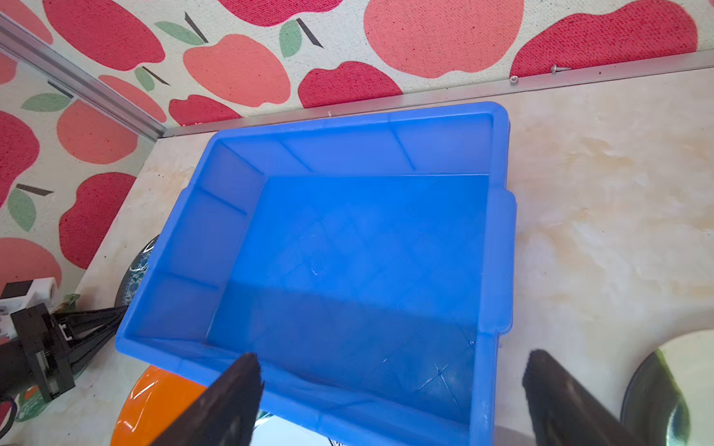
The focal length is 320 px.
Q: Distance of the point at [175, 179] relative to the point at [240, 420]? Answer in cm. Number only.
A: 61.3
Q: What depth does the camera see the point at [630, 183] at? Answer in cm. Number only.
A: 26.1
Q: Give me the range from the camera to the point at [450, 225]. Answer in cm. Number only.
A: 32.1
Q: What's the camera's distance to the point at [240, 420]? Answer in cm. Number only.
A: 9.3
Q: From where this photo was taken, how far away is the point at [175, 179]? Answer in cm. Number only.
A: 61.6
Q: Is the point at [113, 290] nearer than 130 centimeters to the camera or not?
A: yes
